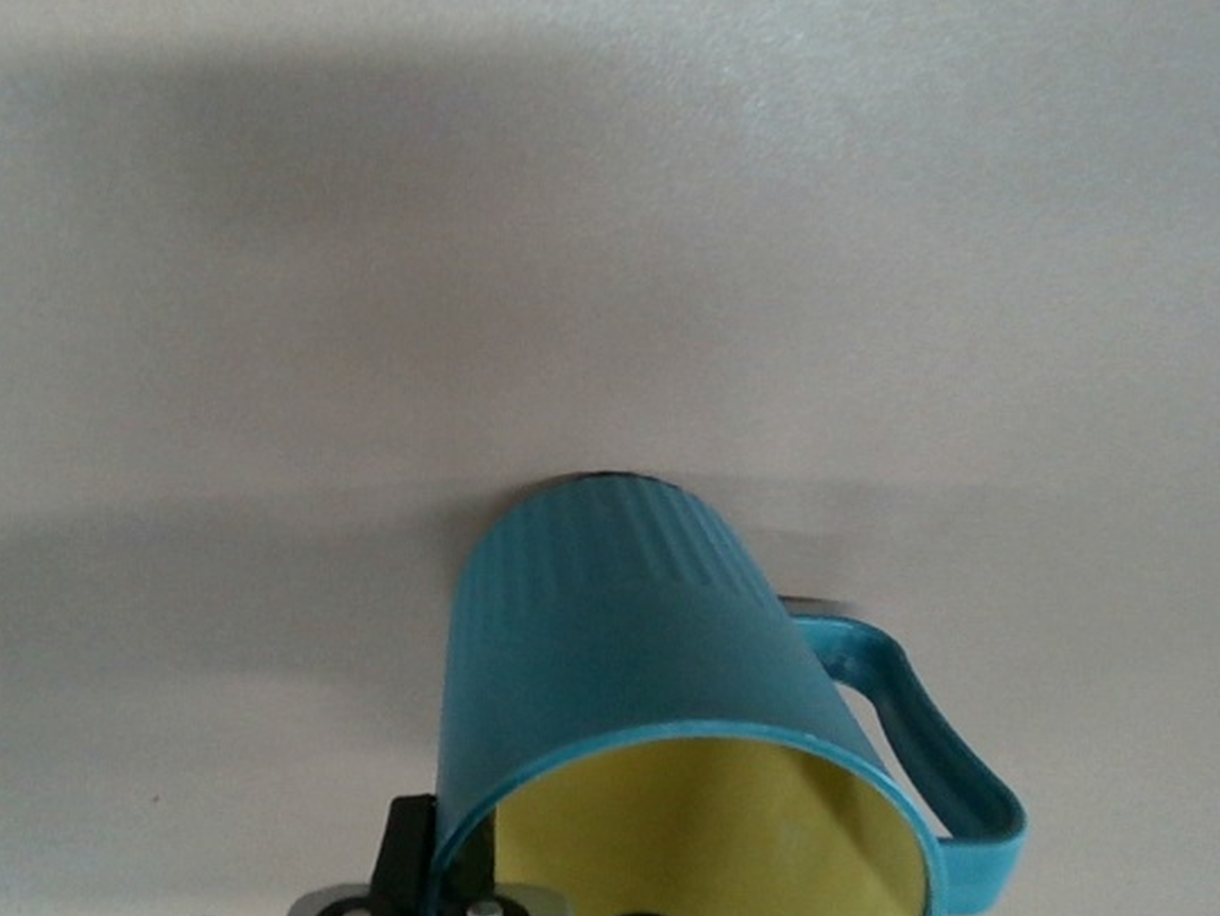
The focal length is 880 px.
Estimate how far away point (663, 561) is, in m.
0.17
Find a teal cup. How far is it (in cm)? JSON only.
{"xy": [592, 803], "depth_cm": 21.5}
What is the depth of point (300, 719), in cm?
23.3
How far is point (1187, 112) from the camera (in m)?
0.16
